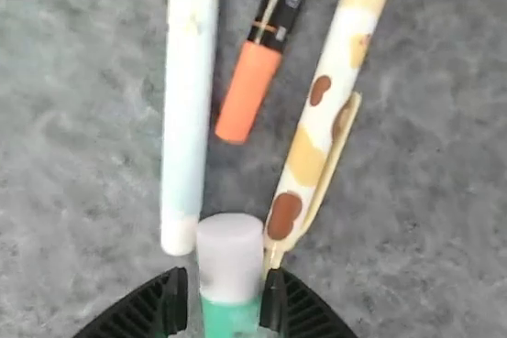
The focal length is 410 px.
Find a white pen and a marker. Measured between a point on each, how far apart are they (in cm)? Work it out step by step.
White pen: at (192, 15), depth ≈ 11.0 cm
Marker: at (261, 53), depth ≈ 11.4 cm
Offset in the image plane ≈ 2.1 cm
Depth offset = 11.4 - 11.0 = 0.4 cm
Distance = √(offset in the image plane² + depth offset²) = √(2.1² + 0.4²) = 2.1 cm
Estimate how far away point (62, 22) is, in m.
0.118
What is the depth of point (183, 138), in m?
0.120
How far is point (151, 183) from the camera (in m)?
0.133
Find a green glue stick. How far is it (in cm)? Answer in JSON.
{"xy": [228, 236], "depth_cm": 11.9}
